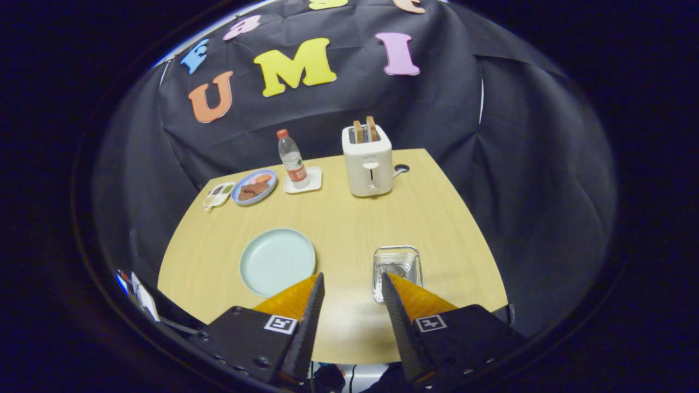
- Give me the range from the camera to the small white tray near column 314, row 172.
- 64.4 cm
- The white toaster — how wide is it in reality?
- 11.8 cm
- Please tell me the depth of the white toaster as seen from the camera.
- 41.7 cm
- Quick one: depth of the blue plate near column 248, row 179?
- 64.2 cm
